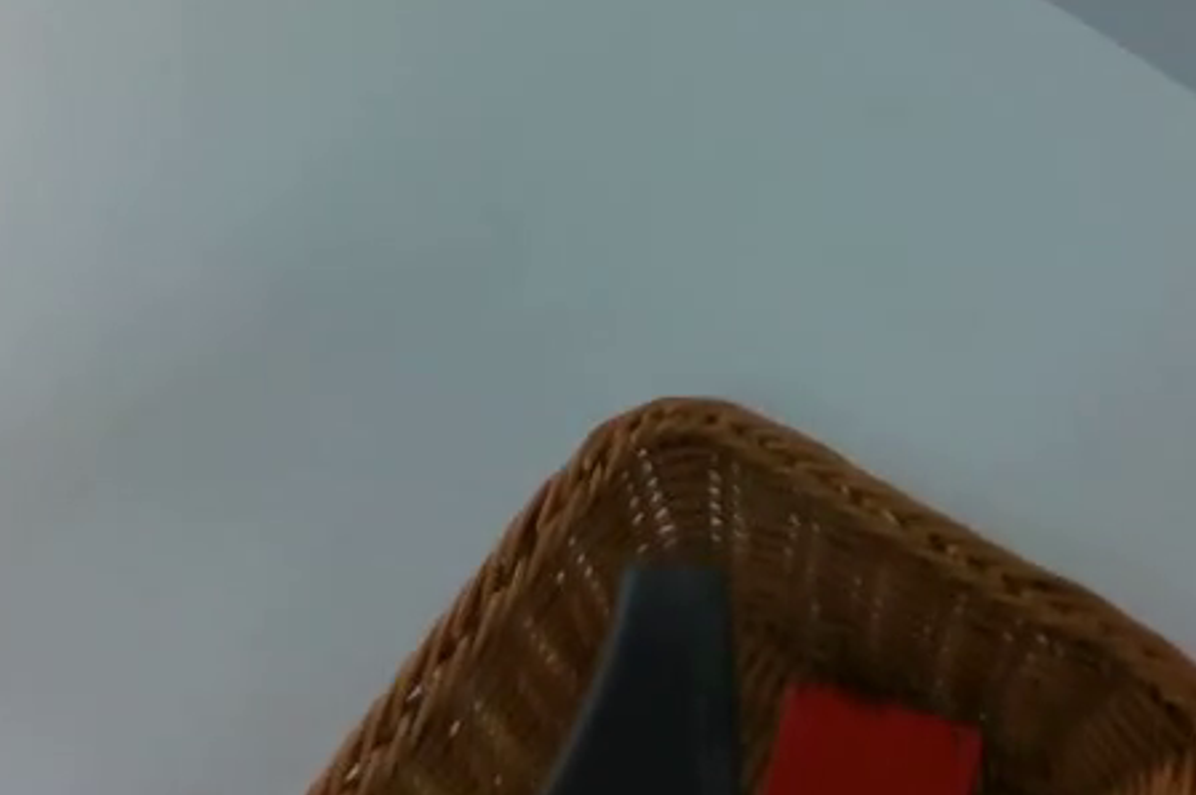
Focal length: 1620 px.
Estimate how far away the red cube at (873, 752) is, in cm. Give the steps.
True size ≈ 5.1 cm
Endpoints: (772, 752), (981, 752)
Apparent size = 981 - 772 = 209 px
Depth = focal length * true size / apparent size = 1620 * 5.1 / 209 = 39.5 cm
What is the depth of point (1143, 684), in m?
0.43
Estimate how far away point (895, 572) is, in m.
0.46
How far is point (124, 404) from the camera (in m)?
0.57
